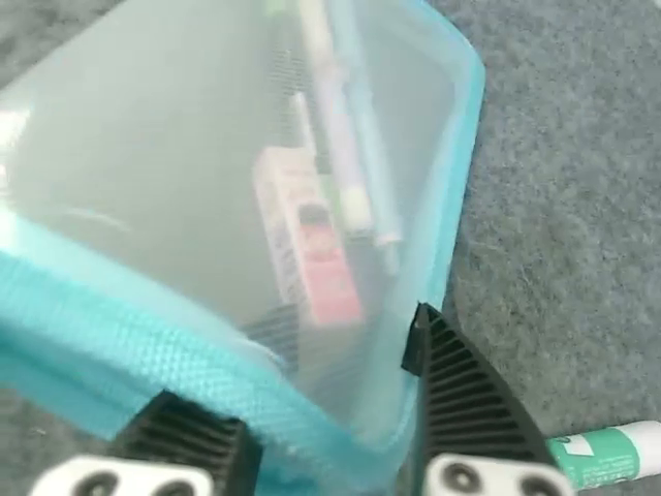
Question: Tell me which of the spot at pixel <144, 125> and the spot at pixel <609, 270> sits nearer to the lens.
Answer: the spot at pixel <144, 125>

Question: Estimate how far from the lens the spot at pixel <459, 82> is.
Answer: 0.200 m

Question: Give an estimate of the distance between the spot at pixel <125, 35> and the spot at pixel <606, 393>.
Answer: 0.240 m

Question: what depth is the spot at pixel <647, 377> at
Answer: 0.208 m

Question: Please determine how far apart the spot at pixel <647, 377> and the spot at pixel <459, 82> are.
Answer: 0.155 m

